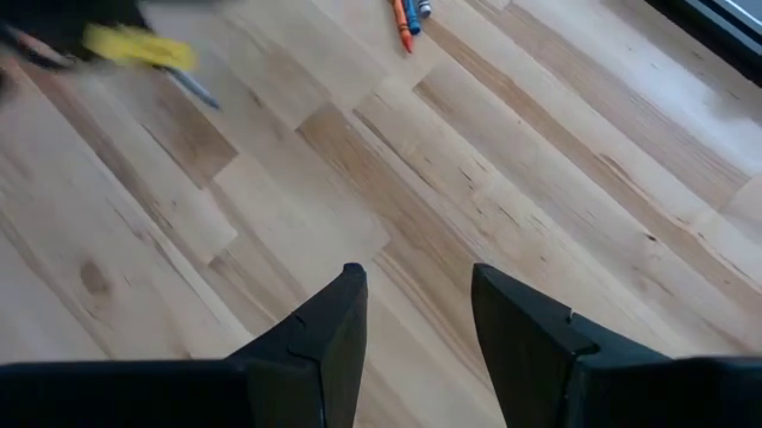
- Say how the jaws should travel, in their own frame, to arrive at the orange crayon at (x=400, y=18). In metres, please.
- Left by 0.001 metres, up by 0.095 metres, forward by 0.255 metres.
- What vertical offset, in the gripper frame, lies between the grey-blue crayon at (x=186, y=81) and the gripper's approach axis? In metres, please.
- Up by 0.047 metres.
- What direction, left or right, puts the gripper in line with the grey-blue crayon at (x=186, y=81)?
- Left.
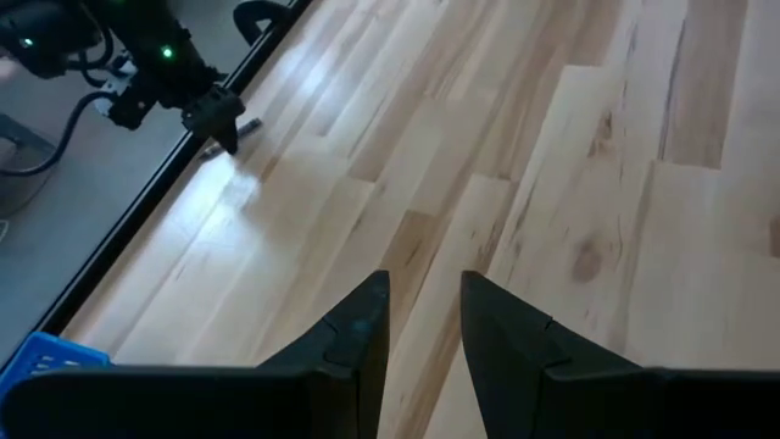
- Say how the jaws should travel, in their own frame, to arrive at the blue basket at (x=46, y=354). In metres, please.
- Left by 0.313 metres, down by 0.169 metres, forward by 0.184 metres.
